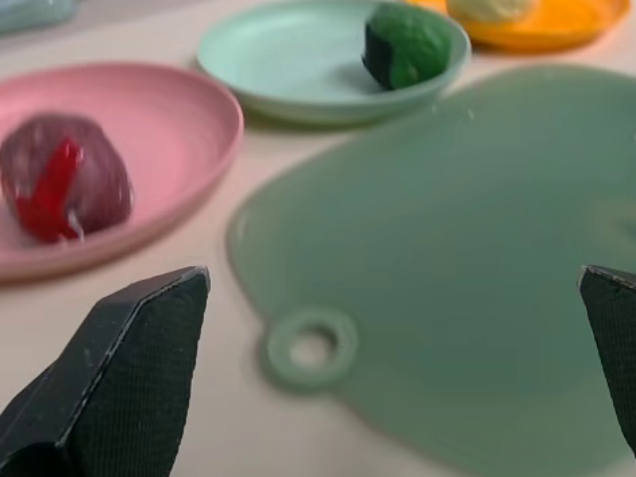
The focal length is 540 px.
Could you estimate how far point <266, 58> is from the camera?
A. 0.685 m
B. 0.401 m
B. 0.401 m
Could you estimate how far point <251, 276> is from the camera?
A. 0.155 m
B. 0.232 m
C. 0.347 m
B. 0.232 m
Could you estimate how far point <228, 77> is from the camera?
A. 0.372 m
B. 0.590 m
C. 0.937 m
A. 0.372 m
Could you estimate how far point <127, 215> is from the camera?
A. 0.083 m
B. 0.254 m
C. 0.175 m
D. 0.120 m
B. 0.254 m
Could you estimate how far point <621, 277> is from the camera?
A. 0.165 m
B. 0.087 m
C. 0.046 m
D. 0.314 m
B. 0.087 m
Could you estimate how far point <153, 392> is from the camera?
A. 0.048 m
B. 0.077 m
B. 0.077 m
